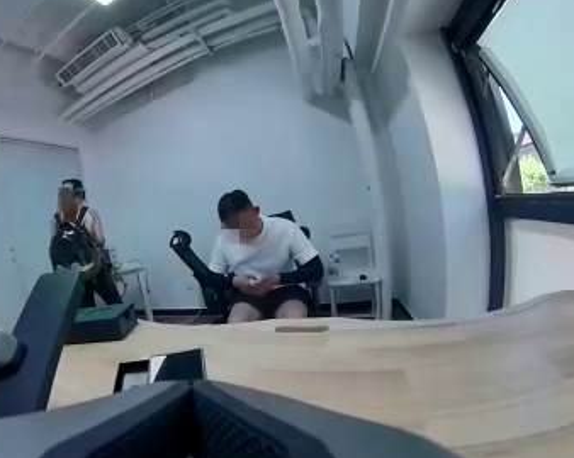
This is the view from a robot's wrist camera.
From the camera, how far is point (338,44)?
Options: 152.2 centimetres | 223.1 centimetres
152.2 centimetres
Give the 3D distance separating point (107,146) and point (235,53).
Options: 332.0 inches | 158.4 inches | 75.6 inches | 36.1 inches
75.6 inches
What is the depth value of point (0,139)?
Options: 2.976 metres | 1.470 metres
1.470 metres
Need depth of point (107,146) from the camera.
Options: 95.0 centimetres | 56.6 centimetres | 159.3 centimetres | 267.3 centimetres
267.3 centimetres
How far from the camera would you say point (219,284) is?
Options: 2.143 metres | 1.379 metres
1.379 metres
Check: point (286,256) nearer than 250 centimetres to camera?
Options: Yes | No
Yes
